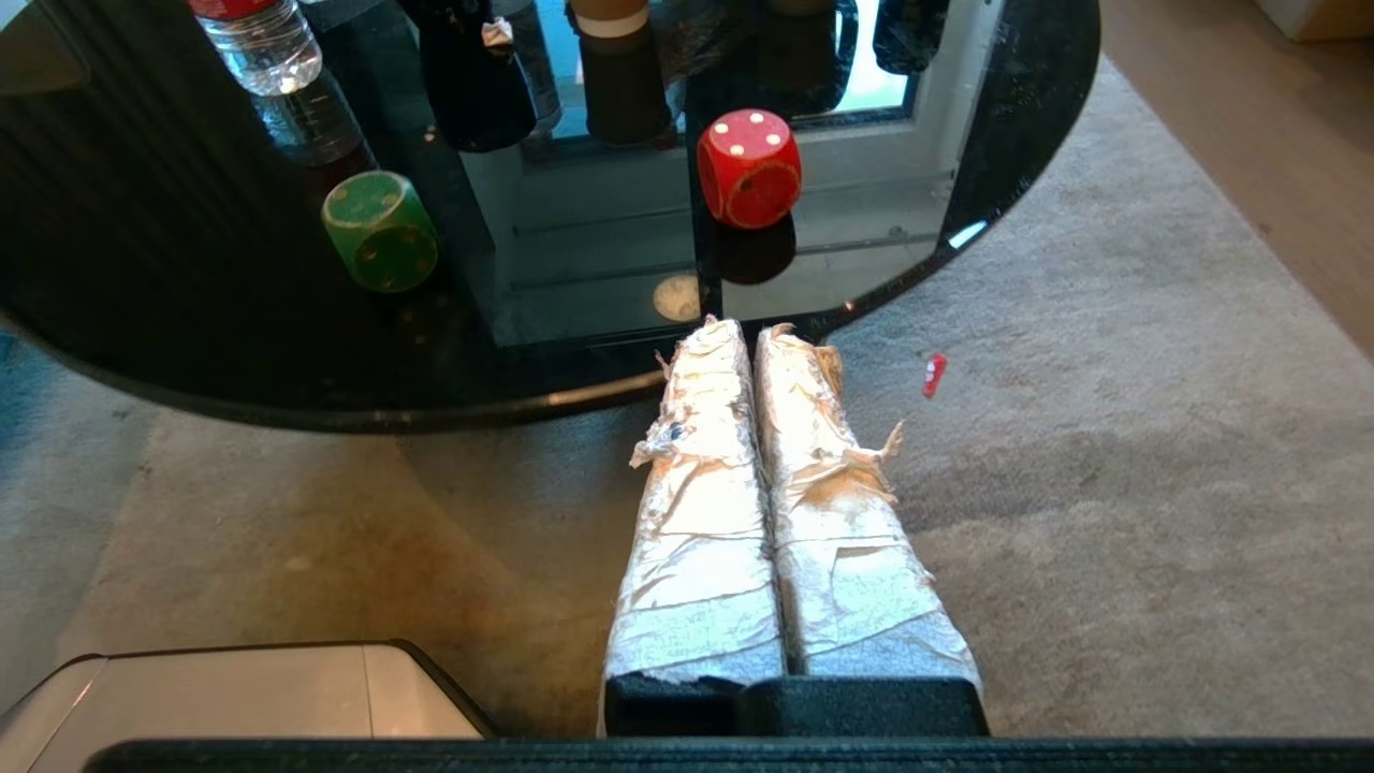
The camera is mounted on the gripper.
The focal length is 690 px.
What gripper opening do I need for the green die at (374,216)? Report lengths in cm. 5.0cm
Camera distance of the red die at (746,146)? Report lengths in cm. 36.0cm
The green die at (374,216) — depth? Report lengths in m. 0.354m
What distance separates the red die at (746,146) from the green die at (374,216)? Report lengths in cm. 19.8cm
